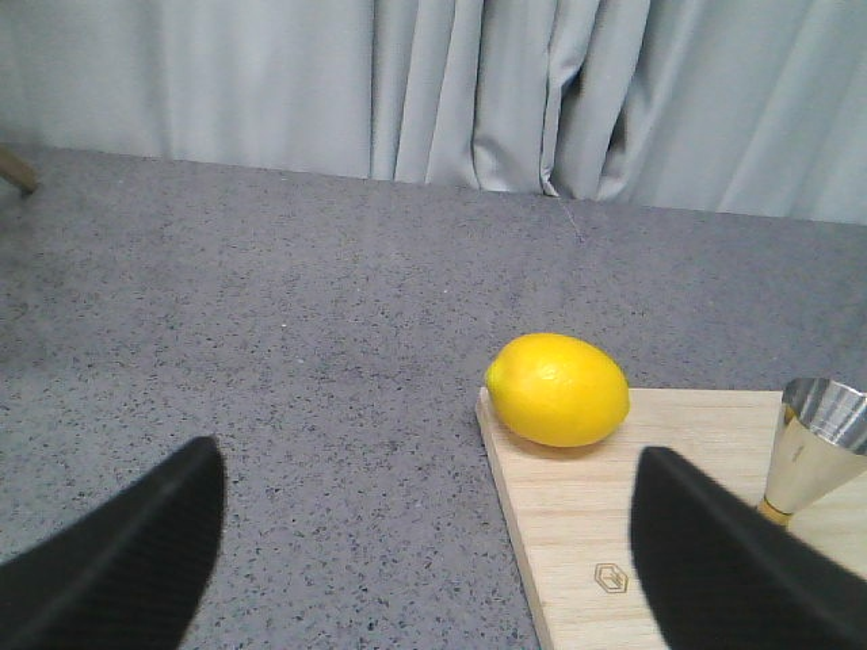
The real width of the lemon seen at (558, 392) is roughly 7.9 cm.
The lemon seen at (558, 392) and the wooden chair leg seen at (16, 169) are 45.7 cm apart.
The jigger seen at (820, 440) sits 27.2 cm from the camera.
